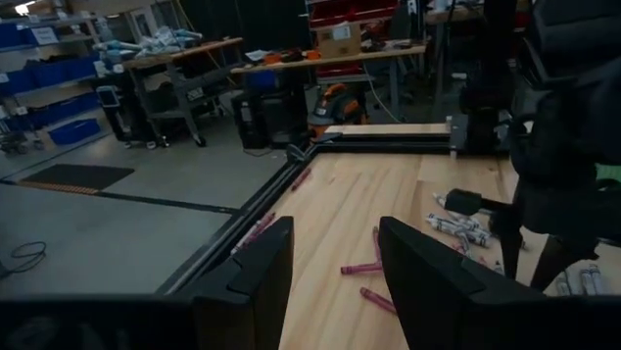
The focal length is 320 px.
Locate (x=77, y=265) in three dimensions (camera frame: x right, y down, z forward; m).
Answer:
(-1.475, 0.572, 2.000)

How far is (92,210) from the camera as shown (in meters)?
2.665

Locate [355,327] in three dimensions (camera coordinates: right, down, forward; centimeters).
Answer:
(4.9, 16.8, 34.6)

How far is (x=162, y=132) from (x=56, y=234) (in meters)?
1.707

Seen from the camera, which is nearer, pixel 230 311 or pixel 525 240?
pixel 230 311

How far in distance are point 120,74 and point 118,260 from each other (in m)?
2.471

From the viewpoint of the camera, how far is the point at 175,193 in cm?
268.8

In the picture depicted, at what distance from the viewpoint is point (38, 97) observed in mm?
4688

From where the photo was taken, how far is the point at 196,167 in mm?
3118

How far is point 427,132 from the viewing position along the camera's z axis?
0.749 m

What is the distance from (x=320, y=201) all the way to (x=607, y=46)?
1.405 feet

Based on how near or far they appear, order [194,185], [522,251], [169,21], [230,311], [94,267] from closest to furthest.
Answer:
[230,311] → [522,251] → [94,267] → [194,185] → [169,21]

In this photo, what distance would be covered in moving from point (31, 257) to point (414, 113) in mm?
3211

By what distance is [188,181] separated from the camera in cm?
284.5

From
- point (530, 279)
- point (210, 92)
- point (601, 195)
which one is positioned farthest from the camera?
point (210, 92)

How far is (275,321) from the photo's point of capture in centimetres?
7.6

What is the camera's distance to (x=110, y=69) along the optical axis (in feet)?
11.624

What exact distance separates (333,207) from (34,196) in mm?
3796

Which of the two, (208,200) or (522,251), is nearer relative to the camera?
(522,251)

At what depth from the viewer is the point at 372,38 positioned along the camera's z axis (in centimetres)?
267.8

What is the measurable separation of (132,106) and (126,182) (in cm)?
108.3

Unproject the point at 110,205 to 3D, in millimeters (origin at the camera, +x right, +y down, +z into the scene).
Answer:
(-1711, 259, 2704)

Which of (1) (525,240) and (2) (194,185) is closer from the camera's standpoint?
(1) (525,240)
